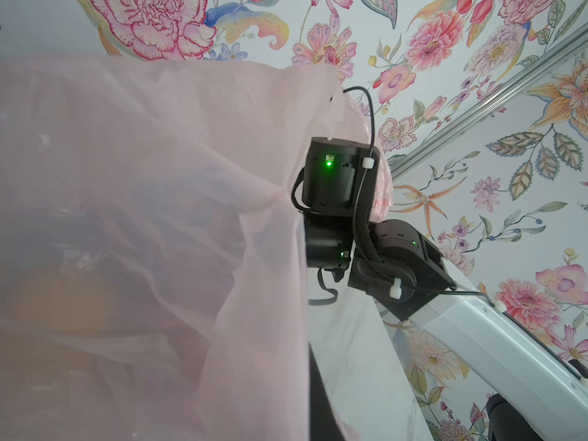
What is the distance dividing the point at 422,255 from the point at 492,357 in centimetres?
10.5

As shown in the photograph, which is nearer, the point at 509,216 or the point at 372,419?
the point at 372,419

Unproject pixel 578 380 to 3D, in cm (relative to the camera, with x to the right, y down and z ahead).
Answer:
(24.7, 13.0, 21.3)

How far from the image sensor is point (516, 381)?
0.213m

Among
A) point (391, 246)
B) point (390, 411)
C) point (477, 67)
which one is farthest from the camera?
point (477, 67)

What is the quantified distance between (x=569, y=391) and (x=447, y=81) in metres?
0.670

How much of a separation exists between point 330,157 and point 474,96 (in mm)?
765

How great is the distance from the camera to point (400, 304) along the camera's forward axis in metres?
0.217

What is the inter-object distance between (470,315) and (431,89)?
2.079ft

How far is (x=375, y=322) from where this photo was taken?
708 millimetres

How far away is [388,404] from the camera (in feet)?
1.830

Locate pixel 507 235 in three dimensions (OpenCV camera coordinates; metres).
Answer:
(0.580, 0.038, 0.661)

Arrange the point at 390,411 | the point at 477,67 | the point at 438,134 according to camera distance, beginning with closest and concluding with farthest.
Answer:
the point at 390,411
the point at 477,67
the point at 438,134

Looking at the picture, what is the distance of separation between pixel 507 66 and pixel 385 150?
1.190 ft

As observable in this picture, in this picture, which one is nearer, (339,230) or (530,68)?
(339,230)

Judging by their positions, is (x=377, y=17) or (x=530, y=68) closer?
(x=377, y=17)

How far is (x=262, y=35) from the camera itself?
427 mm

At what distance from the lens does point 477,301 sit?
21.2cm

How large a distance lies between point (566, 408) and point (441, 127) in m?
0.757

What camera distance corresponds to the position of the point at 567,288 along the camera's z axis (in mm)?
573

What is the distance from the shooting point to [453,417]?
0.670m

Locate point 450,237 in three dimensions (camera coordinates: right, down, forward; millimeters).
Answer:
(477, 48, 746)

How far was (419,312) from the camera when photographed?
21.6 centimetres
